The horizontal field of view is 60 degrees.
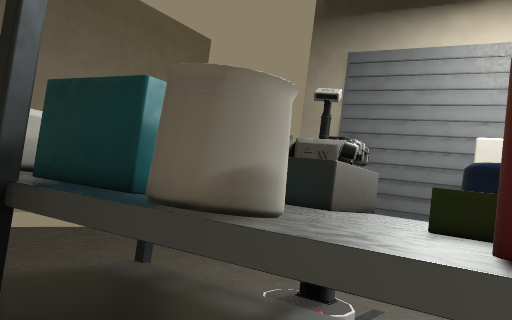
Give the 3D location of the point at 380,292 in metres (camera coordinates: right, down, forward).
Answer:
(0.128, 0.137, 0.458)

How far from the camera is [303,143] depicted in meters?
2.686

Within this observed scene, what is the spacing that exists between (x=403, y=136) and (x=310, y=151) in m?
4.172

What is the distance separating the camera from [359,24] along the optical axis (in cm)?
702.6

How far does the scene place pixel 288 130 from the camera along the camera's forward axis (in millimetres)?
811

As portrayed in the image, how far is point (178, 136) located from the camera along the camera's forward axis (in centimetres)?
73.9

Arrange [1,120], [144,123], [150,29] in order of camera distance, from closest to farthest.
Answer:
[1,120] < [144,123] < [150,29]

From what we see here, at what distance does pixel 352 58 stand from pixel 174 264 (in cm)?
430.1

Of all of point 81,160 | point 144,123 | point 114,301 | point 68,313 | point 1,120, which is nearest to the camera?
point 1,120

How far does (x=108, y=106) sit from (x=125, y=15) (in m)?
8.327

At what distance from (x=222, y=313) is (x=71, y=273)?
80.0cm

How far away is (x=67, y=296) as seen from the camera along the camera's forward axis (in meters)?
1.710

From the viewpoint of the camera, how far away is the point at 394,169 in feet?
21.055

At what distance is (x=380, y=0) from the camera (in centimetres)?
688.2

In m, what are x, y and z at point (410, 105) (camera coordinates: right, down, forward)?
(2.227, -0.786, 6.404)

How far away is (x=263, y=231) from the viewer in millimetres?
544

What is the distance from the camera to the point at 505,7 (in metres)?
5.906

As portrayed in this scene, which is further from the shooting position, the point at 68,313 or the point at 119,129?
the point at 68,313

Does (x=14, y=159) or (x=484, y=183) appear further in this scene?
(x=484, y=183)

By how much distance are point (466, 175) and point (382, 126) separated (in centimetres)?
511.1

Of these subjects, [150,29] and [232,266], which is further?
[150,29]

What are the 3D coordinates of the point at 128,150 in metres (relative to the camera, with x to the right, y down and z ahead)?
(-0.287, -0.021, 1.002)

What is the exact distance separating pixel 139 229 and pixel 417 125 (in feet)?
20.336
